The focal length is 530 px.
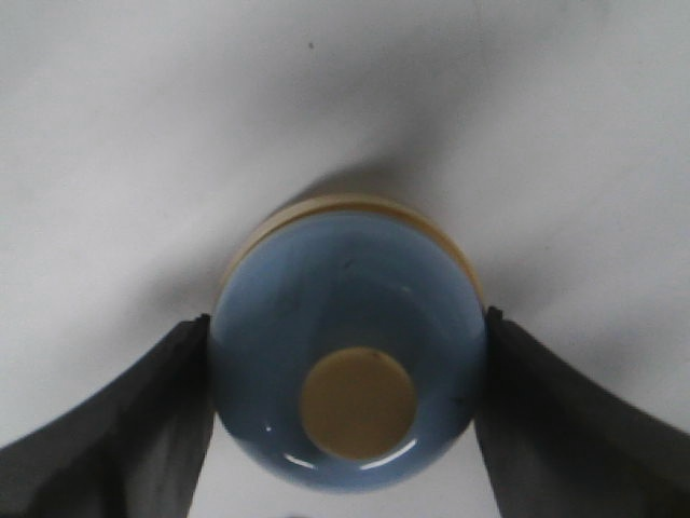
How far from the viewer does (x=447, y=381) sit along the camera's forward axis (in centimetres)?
9.7

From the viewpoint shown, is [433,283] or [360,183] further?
[360,183]

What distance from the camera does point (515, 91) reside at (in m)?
0.139

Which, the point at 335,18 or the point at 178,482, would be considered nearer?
the point at 178,482

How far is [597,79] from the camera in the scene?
140 millimetres

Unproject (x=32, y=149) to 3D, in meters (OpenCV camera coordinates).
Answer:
(-0.081, -0.022, 0.137)

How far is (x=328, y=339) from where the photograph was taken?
0.092 metres

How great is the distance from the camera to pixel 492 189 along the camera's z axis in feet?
0.465

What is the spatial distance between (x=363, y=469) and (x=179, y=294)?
2.82 inches

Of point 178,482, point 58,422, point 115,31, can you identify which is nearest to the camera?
point 58,422

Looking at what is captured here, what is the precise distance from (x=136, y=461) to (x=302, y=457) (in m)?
0.029

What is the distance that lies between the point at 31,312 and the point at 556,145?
148 millimetres

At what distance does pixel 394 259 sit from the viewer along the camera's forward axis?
0.097 m

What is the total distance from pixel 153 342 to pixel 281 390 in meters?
0.065

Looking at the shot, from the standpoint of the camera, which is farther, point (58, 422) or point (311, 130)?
point (311, 130)

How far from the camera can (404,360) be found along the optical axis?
9.4 cm

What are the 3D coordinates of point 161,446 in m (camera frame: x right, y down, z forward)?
(-0.031, 0.035, 0.088)

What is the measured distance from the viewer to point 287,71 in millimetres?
137

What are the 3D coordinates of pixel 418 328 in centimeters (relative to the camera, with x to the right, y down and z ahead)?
(1.3, 1.7, 9.5)

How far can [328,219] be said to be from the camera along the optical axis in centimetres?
10.2

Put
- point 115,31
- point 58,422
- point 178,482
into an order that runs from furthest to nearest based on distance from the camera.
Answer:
point 115,31
point 178,482
point 58,422

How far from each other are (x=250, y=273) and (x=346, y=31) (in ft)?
0.235

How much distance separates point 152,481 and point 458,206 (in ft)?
0.314
